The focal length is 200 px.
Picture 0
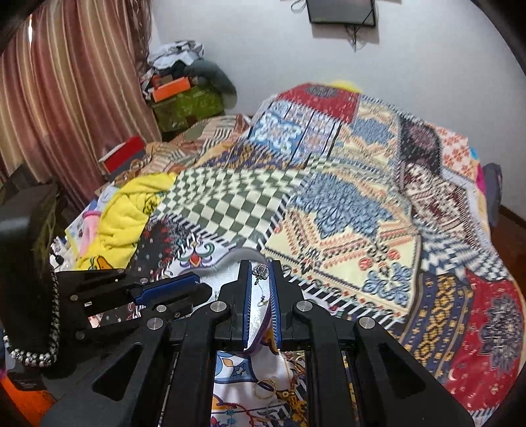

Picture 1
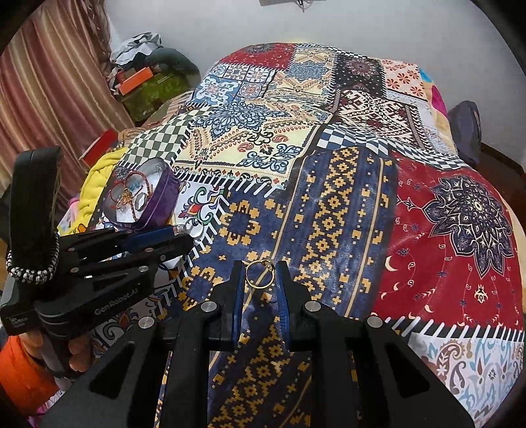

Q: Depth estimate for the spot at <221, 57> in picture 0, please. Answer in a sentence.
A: The camera sees the spot at <221, 57> in picture 0 at a depth of 124.2 cm.
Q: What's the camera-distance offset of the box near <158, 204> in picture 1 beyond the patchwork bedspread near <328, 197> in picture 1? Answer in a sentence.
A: The camera's distance to the box near <158, 204> in picture 1 is greater than its distance to the patchwork bedspread near <328, 197> in picture 1 by 3.4 cm.
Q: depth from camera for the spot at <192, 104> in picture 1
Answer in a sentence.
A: From the lens, the spot at <192, 104> in picture 1 is about 47.4 cm away.
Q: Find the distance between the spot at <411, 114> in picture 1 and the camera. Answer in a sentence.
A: By my estimate, the spot at <411, 114> in picture 1 is 32.6 cm from the camera.
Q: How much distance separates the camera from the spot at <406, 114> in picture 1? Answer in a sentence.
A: The spot at <406, 114> in picture 1 appears at a camera distance of 33.0 cm.
